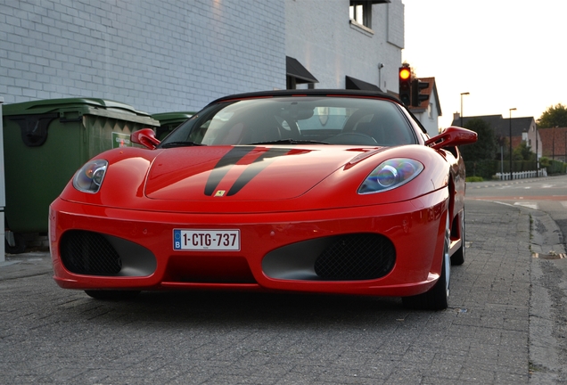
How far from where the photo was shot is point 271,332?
3654 mm

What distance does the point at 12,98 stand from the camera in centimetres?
955

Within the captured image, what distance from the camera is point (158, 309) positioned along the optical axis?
430 cm

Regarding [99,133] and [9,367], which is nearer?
[9,367]

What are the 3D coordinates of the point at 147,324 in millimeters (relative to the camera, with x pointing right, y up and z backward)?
(-663, -645, -3871)

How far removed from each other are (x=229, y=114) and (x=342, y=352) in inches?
94.5

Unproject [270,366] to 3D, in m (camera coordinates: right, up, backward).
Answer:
(-0.05, -0.66, -3.02)

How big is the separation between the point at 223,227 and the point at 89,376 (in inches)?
40.6

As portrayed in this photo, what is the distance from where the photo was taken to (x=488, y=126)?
6600 cm

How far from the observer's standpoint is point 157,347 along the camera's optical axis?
335cm

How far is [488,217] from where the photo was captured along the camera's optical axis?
1312 cm

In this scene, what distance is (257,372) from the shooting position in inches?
115

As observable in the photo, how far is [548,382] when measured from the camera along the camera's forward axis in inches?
114

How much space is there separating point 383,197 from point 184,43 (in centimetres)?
1097

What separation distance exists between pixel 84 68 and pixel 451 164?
746 centimetres

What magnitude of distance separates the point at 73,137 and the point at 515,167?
214ft

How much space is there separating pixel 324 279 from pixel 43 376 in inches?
54.9

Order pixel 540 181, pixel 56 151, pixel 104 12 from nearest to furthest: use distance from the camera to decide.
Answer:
pixel 56 151 < pixel 104 12 < pixel 540 181

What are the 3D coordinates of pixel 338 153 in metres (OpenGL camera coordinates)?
(0.30, 0.21, -4.29)

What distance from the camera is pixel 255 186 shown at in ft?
12.7

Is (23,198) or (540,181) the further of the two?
(540,181)

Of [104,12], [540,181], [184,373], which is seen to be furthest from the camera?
[540,181]

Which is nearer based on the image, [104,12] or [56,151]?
[56,151]
